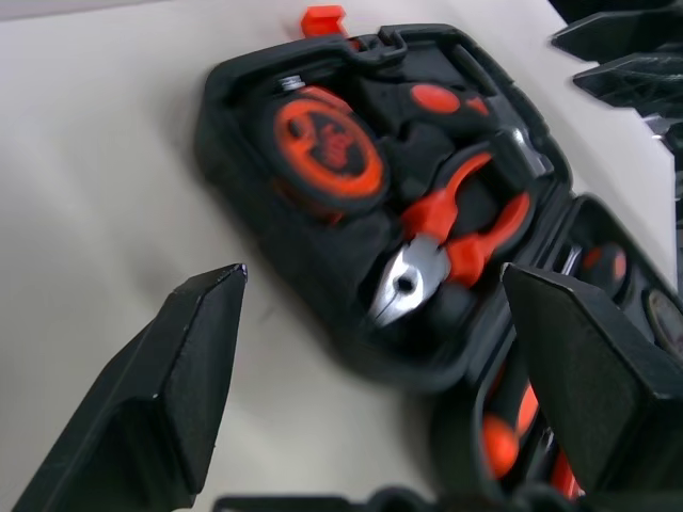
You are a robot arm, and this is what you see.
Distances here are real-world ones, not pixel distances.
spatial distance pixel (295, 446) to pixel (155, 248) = 0.07 meters
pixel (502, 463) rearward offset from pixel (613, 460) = 0.09 meters
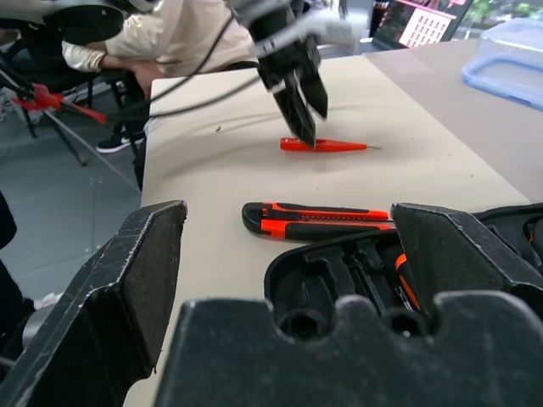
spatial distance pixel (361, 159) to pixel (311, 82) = 0.10 meters
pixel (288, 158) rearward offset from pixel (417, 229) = 0.30 meters
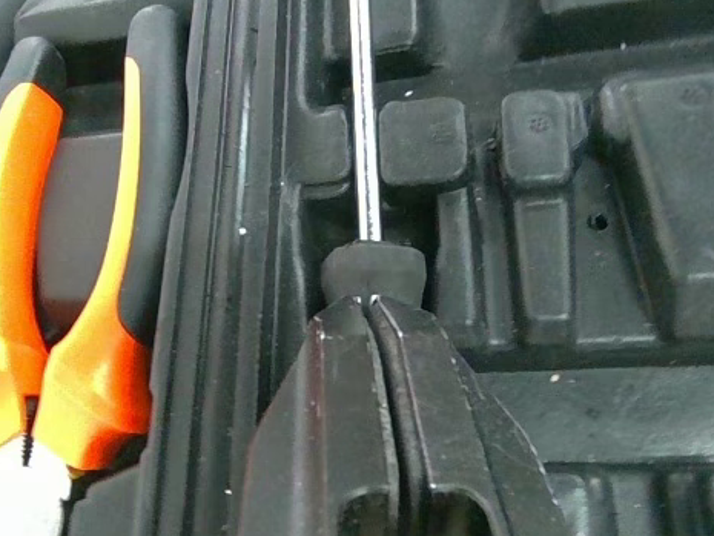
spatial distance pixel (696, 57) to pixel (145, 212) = 0.12 meters
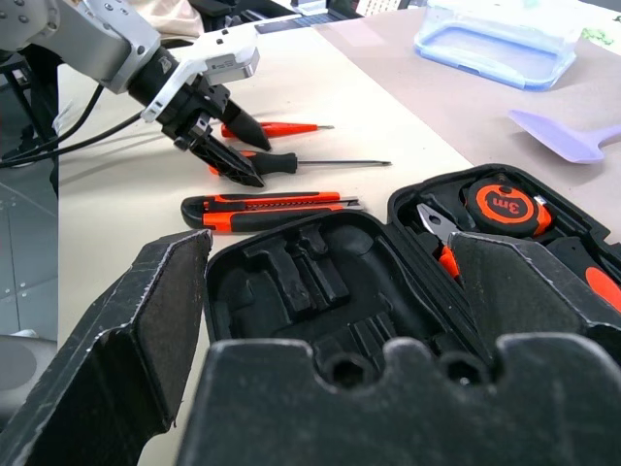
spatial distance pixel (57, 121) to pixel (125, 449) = 0.49 meters
